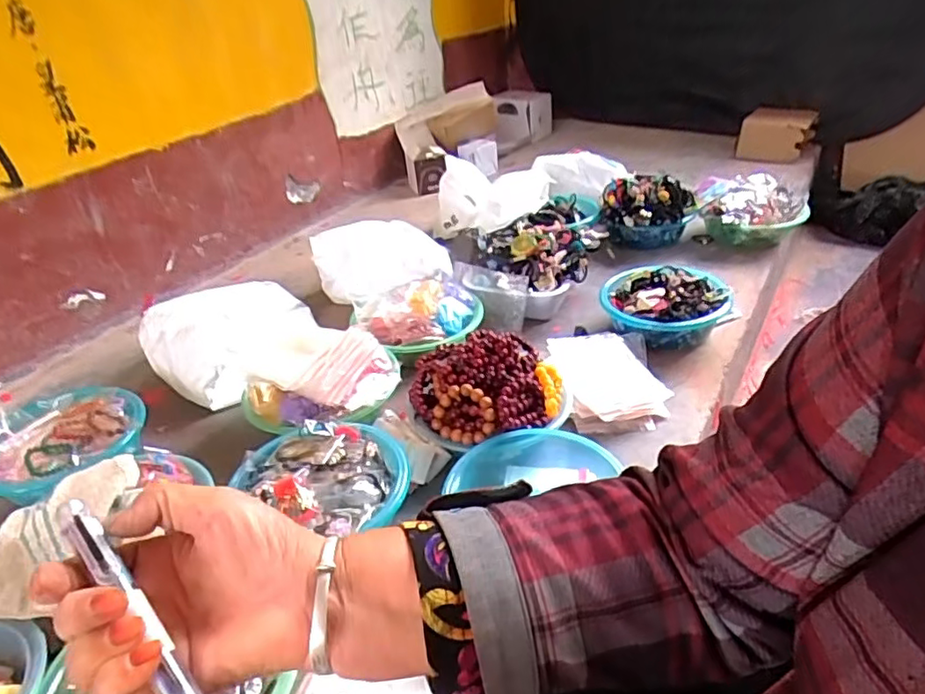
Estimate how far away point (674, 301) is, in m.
1.075
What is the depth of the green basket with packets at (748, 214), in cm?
141.0
